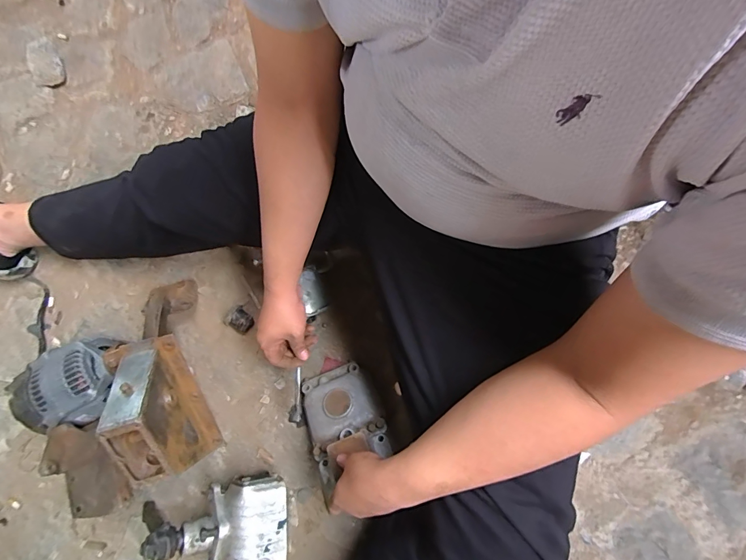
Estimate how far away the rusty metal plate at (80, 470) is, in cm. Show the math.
Endpoints: (51, 429), (110, 512)
Real size ≈ 15.4 cm
Apparent size = √((110 − 51)² + (512 − 429)²) = 102 px
Focal length ≈ 370 px
Depth = focal length × real size / apparent size = 370 × 15.4 / 102 = 55.9 cm
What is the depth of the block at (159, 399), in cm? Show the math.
Endpoints: (117, 347), (180, 473)
Real size ≈ 21.5 cm
Apparent size = √((180 − 117)² + (473 − 347)²) = 141 px
Depth = focal length × real size / apparent size = 370 × 21.5 / 141 = 56.4 cm
